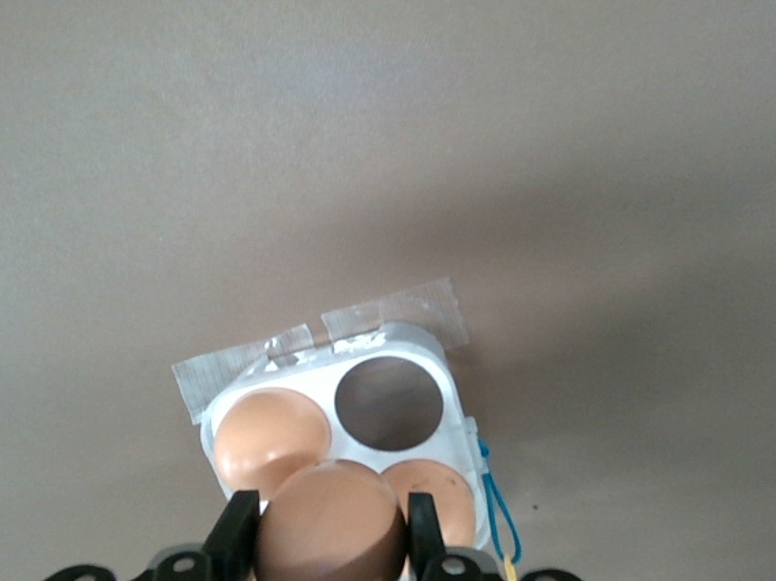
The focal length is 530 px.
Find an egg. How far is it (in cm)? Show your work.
Pixel: (329, 543)
Edge pixels: (263, 514), (396, 580)
Size in the image = √((396 − 263)² + (580 − 514)²) = 148 px
True size ≈ 4.0 cm
Distance from the camera = focal length × true size ÷ size in the image = 530 × 4.0 ÷ 148 = 14.3 cm
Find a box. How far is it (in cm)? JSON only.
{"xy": [340, 396], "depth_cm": 20.7}
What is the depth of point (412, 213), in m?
0.211
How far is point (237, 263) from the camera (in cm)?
22.3
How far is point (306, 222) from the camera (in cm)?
21.6
